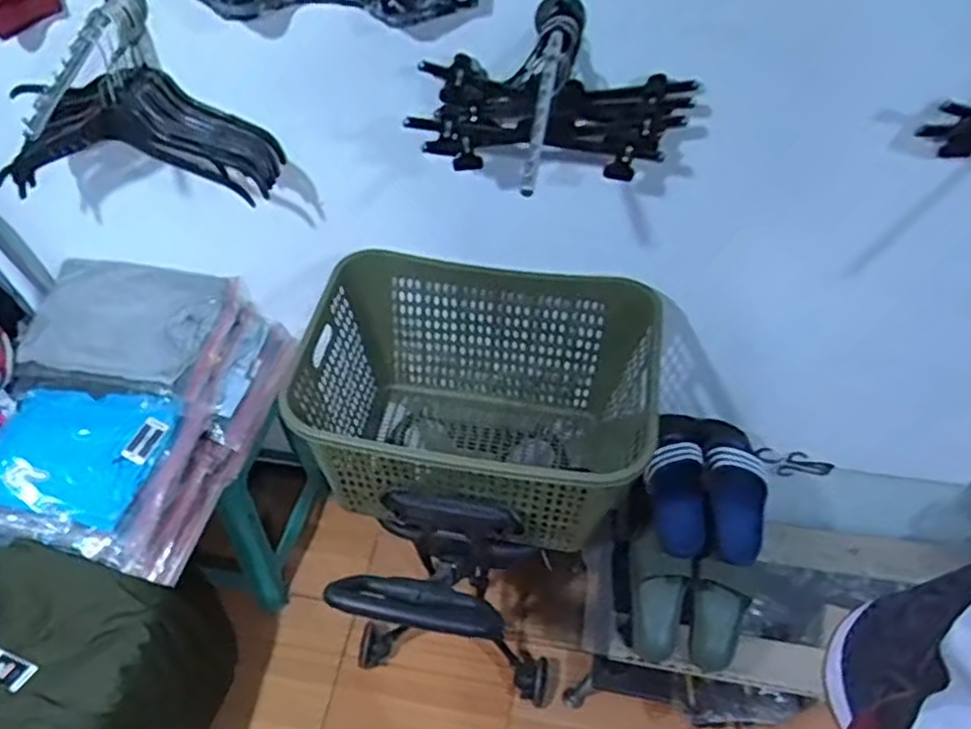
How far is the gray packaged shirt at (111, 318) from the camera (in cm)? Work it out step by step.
Opposite edges: (14, 386), (231, 280)
True size ≈ 45.1 cm
Size in pixels = √((231 - 14)² + (386 - 280)²) = 242 px
Focal length ≈ 710 px
Distance from the camera = focal length × true size / size in pixels = 710 × 45.1 / 242 = 132.3 cm
